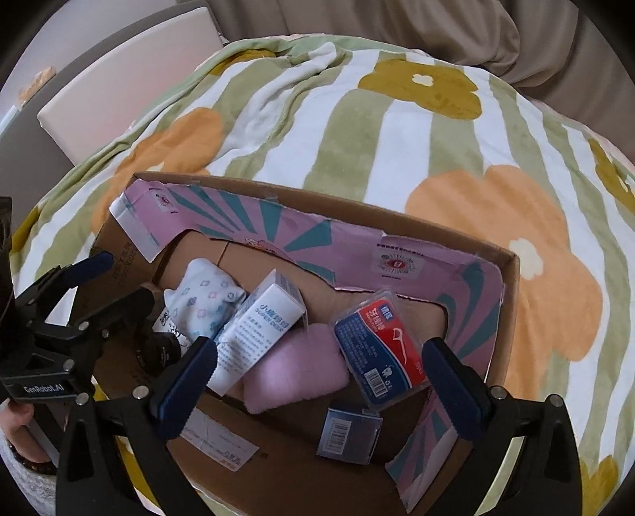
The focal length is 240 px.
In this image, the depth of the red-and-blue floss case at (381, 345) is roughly 14.9 cm.
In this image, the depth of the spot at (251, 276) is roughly 21.6 cm.
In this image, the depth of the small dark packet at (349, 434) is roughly 12.7 cm.
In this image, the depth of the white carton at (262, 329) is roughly 13.1 cm.
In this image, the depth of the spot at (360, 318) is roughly 15.8 cm.
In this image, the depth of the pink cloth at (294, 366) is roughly 15.1 cm.
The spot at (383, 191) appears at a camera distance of 24.2 cm.
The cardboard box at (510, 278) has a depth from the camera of 8.5 cm.
